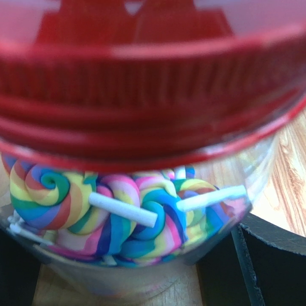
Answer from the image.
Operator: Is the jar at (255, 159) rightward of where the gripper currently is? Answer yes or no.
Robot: Yes
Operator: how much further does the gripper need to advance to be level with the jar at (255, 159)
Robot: 2.2 cm
